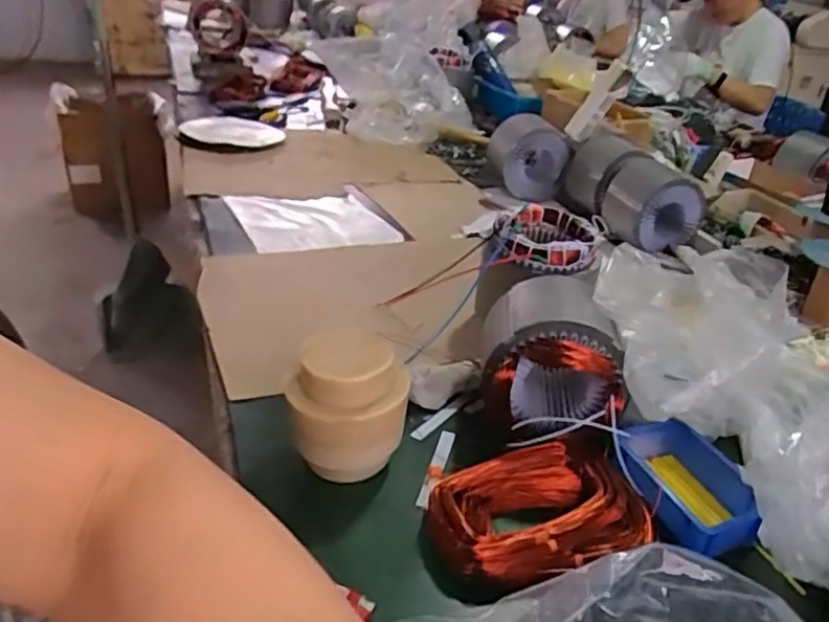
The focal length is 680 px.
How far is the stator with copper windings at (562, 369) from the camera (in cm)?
73.9
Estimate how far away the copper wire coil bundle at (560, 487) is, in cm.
63.1
